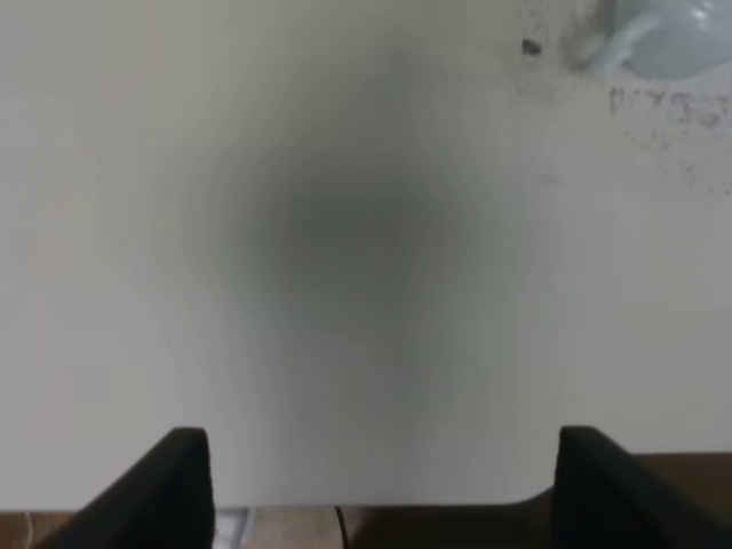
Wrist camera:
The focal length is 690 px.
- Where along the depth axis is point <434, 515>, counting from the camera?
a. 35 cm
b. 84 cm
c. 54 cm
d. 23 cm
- a.
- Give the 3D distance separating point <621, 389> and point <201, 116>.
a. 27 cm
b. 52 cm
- a.
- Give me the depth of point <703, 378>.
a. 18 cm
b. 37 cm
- b.
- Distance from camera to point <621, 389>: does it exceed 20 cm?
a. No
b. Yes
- b.
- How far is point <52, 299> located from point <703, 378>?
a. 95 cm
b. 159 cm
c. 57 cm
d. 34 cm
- d.
